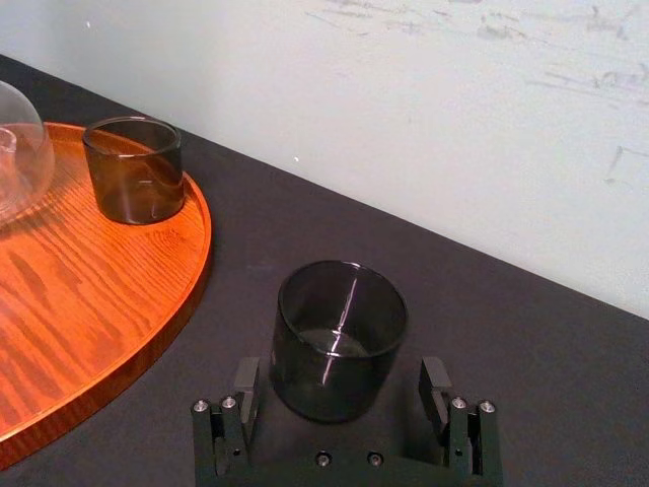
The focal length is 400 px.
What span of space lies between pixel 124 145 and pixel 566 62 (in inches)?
13.07

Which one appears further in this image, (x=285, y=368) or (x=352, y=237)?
(x=352, y=237)

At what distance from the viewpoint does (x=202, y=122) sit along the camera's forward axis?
0.452m

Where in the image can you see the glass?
[340,336]

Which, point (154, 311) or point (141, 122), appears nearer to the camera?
point (154, 311)

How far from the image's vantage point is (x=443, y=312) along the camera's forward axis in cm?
28.9

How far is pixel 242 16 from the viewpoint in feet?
1.209

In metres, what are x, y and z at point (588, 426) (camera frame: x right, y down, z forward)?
(0.154, 0.104, 0.232)

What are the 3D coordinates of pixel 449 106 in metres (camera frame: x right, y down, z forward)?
(0.099, -0.116, 0.322)

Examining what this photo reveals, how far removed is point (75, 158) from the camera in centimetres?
36.2

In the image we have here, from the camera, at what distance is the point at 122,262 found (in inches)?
10.66

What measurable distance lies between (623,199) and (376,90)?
0.210 m

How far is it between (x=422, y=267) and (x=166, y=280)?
0.641 ft

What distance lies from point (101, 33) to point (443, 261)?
0.463 m

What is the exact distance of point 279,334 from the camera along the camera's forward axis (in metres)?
0.198

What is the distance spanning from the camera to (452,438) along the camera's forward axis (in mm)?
144

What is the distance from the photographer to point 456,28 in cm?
29.4

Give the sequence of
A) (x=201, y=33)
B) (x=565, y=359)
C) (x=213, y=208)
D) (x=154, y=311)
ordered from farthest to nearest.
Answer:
1. (x=201, y=33)
2. (x=213, y=208)
3. (x=565, y=359)
4. (x=154, y=311)
